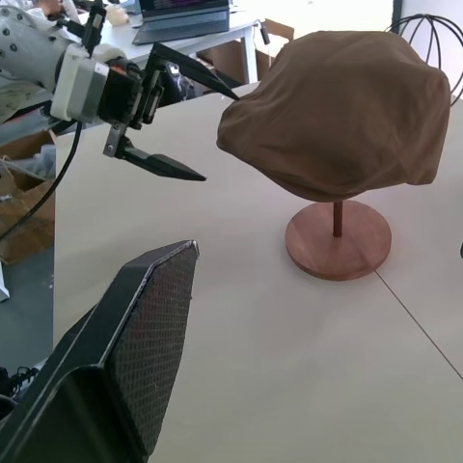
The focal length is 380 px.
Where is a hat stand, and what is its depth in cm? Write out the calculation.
Pixel: (338, 240)
Edges: (285, 240), (391, 240)
Size in the image = 391 − 285 = 106 px
True size ≈ 14.3 cm
Distance = focal length × true size ÷ size in the image = 380 × 14.3 ÷ 106 = 51.3 cm
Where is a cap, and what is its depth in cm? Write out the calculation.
Pixel: (342, 110)
Edges: (222, 116), (449, 116)
Size in the image = 449 − 222 = 227 px
True size ≈ 21.2 cm
Distance = focal length × true size ÷ size in the image = 380 × 21.2 ÷ 227 = 35.5 cm
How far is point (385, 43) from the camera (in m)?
0.347
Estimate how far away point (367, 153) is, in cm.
33.3
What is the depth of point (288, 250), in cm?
51.5
